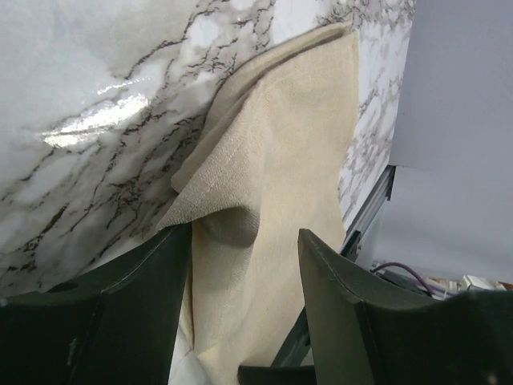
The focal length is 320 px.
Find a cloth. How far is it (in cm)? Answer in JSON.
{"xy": [257, 180], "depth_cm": 16.0}
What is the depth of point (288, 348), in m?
0.426
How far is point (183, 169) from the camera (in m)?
0.152
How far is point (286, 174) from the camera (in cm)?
25.5
